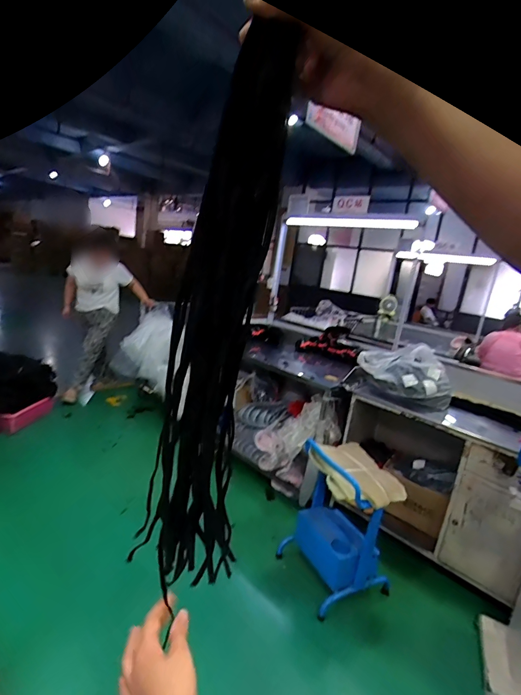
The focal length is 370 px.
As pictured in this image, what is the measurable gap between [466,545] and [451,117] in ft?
6.699

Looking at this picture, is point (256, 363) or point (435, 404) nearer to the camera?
point (435, 404)

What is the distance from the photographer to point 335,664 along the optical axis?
1.340m

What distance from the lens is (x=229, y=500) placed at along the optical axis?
212.3cm

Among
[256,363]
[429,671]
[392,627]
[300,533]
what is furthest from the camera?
[256,363]

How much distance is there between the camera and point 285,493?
7.546 ft

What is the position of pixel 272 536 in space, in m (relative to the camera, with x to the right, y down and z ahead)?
(0.069, 1.065, 2.075)

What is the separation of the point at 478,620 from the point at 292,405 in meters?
1.380

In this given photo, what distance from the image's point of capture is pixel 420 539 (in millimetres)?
1965

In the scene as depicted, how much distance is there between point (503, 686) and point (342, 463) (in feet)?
3.079

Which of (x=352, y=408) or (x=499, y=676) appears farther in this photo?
(x=352, y=408)

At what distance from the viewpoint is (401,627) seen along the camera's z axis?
1.523 m

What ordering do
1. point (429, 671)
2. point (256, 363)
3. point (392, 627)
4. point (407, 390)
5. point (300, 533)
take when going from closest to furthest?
point (429, 671)
point (392, 627)
point (300, 533)
point (407, 390)
point (256, 363)

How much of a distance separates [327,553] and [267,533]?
0.574 m

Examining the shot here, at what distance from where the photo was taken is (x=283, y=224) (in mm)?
2813

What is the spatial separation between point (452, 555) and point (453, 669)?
0.505 meters

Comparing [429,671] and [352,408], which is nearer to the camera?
[429,671]

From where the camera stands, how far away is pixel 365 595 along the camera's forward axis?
1.661 m

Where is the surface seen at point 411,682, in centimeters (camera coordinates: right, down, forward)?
(54.5, 120.5, 132.4)

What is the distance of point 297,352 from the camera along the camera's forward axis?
275.5cm

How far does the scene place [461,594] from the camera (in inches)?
68.29

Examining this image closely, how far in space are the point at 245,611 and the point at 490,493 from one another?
117.5cm

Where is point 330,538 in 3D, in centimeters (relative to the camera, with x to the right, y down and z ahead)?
(31.5, 86.3, 166.1)
